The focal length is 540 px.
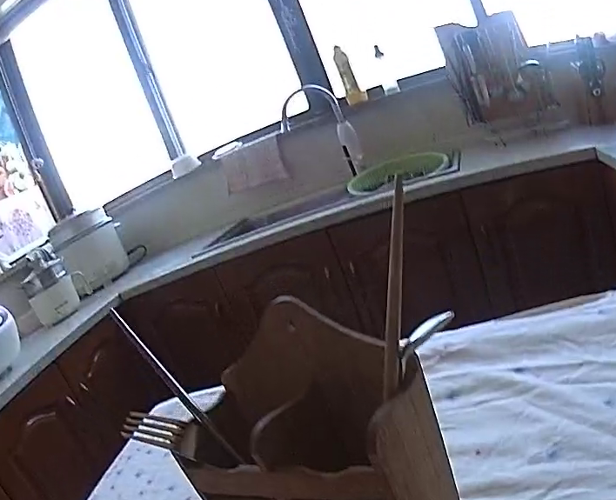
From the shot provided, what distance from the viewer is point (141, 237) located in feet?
7.278

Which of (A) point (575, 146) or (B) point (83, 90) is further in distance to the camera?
(B) point (83, 90)

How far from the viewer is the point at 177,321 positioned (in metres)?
1.611

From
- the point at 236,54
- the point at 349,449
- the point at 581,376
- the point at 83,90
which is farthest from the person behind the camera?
the point at 83,90

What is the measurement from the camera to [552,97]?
1480mm

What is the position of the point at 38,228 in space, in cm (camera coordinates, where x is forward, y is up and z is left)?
(227.6, 17.1, 123.8)

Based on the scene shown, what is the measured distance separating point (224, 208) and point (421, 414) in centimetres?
185.6

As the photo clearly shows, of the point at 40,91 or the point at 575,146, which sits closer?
the point at 575,146

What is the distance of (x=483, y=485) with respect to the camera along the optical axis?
34.3 centimetres

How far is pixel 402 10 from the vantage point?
1.859 m

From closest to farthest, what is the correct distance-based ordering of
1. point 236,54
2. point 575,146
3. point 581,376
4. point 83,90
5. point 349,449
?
1. point 349,449
2. point 581,376
3. point 575,146
4. point 236,54
5. point 83,90

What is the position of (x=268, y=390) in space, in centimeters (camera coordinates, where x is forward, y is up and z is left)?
(32.9, -8.7, 2.5)

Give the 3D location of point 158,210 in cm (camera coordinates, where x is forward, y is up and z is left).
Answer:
(216.5, 18.6, 61.1)

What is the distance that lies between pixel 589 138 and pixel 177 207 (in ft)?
4.997

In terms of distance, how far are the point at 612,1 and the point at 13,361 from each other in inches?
87.69

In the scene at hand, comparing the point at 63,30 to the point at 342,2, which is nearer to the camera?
the point at 342,2

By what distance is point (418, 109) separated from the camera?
176.2 centimetres

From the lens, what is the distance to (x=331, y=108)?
1.852 m

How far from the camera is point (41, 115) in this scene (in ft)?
7.747

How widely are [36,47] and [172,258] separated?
57.39 inches

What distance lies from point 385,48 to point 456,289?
103.2 centimetres

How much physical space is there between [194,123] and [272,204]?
0.568 m

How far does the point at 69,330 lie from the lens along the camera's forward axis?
1449 mm
